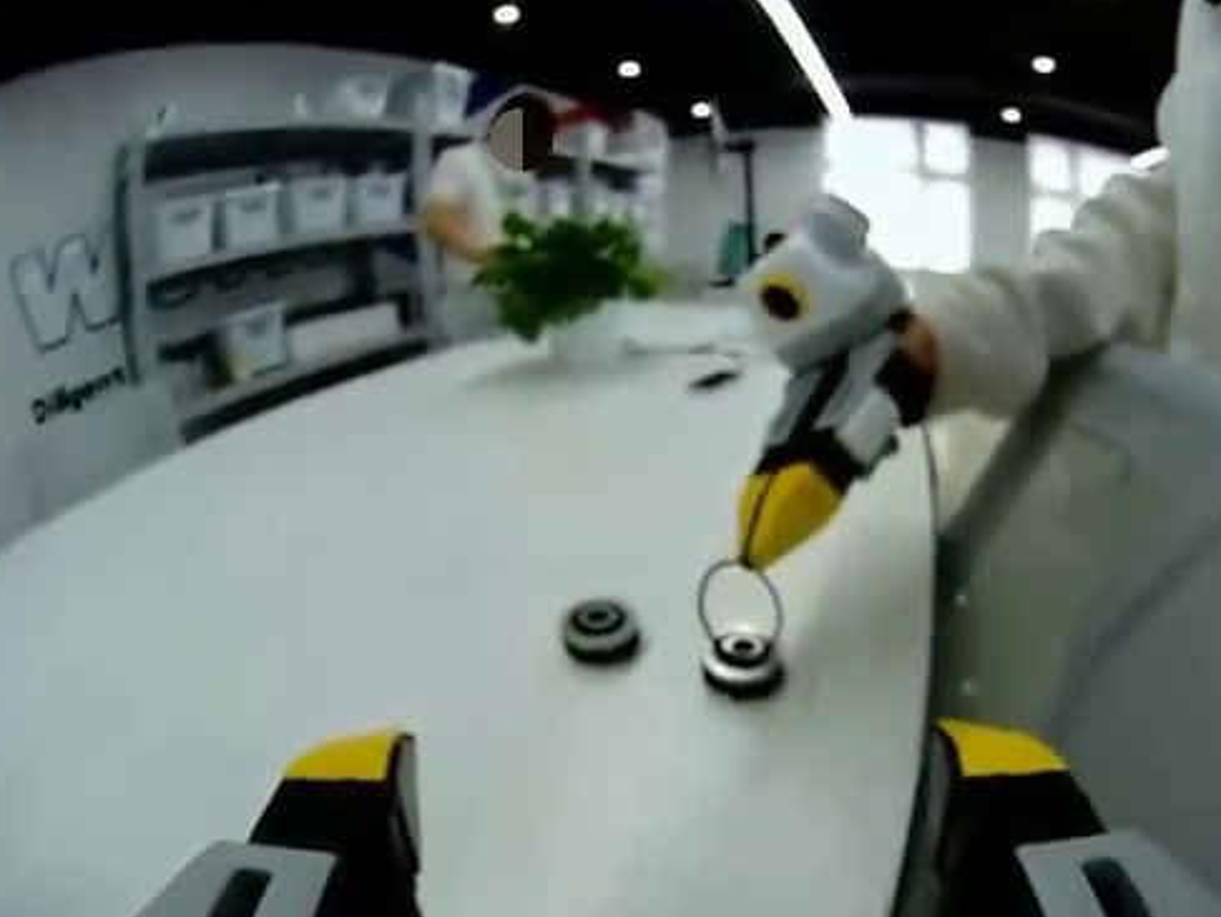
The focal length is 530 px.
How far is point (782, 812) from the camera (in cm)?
18.8
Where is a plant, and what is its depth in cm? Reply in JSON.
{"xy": [556, 272], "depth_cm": 84.5}
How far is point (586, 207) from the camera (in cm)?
343.8
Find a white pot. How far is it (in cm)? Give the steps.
Location: (584, 342)
Edges: (557, 357), (619, 329)
Size in the image = sqrt((619 - 557)^2 + (357 - 329)^2) = 68 px
True size ≈ 12.5 cm
Distance = focal length * true size / size in the image = 530 * 12.5 / 68 = 97.4 cm
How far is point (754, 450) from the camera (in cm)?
55.6
